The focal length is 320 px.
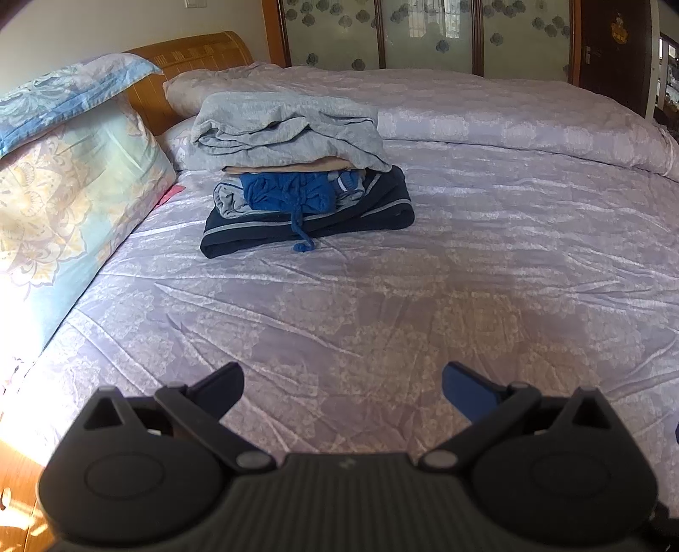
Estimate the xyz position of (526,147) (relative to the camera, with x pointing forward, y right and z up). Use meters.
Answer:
(0.672, 0.467, 0.381)

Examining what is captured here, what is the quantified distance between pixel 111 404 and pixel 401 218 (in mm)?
437

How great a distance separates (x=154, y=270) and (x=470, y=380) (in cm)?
50.9

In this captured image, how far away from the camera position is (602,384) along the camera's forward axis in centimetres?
24.6

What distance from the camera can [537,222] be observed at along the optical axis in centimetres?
45.3

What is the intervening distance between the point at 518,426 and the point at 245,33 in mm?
2102

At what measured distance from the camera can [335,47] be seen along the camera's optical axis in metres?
1.610

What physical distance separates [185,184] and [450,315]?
690mm

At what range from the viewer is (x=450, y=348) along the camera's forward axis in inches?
12.21

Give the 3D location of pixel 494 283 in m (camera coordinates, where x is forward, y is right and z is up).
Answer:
(0.370, 0.185, 0.013)

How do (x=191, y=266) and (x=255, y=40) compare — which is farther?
(x=255, y=40)

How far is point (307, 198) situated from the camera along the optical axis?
16.43 inches

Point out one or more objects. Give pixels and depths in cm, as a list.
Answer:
- wooden headboard [191,51]: 93.8 cm
- lilac patterned bedspread [424,297]: 36.4 cm
- rolled duvet [509,111]: 69.5 cm

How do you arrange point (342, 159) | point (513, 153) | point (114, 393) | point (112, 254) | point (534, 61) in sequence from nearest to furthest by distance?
1. point (114, 393)
2. point (342, 159)
3. point (112, 254)
4. point (513, 153)
5. point (534, 61)

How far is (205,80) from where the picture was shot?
86.6 centimetres

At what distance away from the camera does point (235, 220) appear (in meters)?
0.454

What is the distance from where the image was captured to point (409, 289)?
1.230ft

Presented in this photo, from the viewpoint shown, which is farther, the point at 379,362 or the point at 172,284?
the point at 172,284
